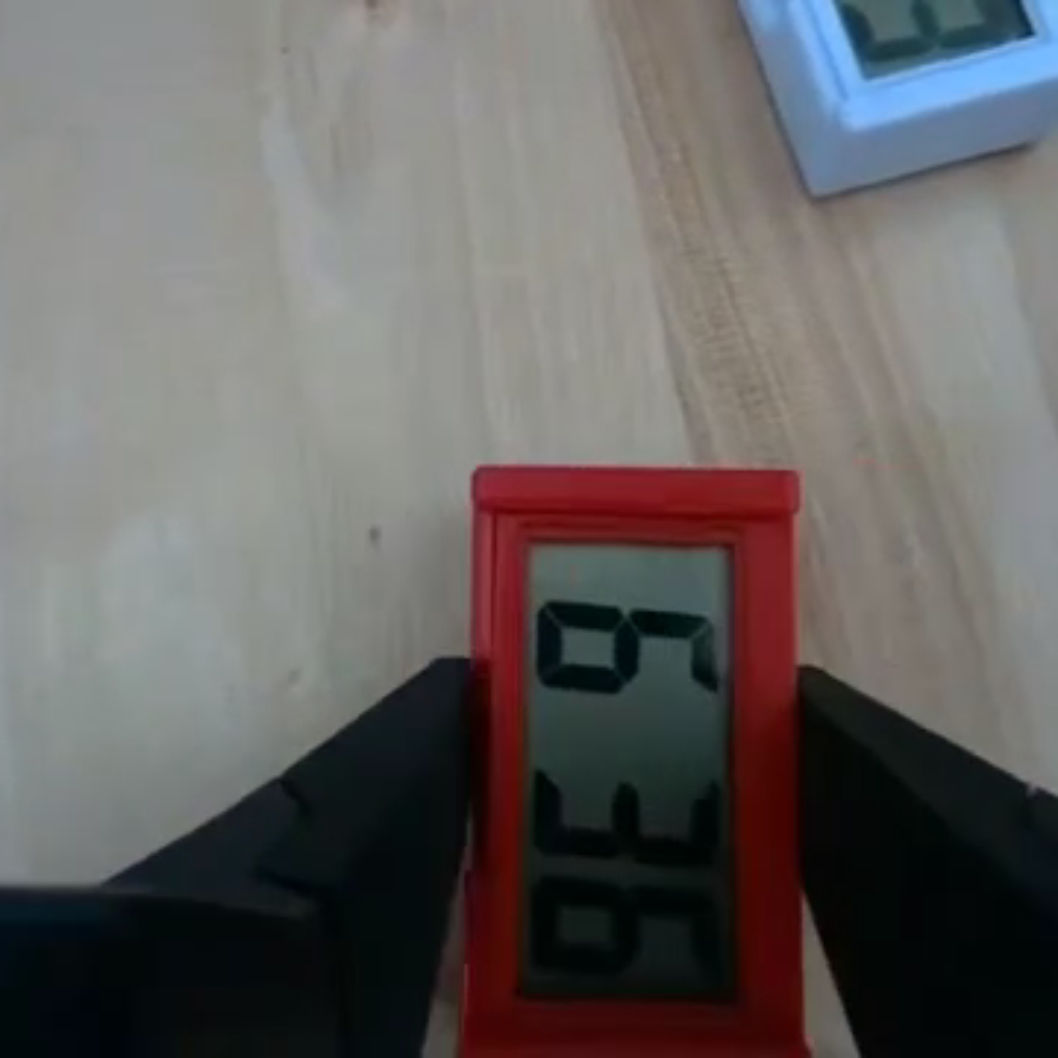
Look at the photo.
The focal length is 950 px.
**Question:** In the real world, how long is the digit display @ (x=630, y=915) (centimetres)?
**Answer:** around 4.4 centimetres

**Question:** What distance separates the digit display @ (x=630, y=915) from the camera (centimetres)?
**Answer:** around 9.2 centimetres

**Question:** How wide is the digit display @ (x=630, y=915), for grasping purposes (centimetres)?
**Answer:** around 2.0 centimetres

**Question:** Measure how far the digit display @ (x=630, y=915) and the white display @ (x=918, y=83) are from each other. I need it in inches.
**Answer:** around 3.8 inches

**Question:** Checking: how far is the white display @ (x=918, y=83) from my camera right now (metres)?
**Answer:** around 0.108 metres

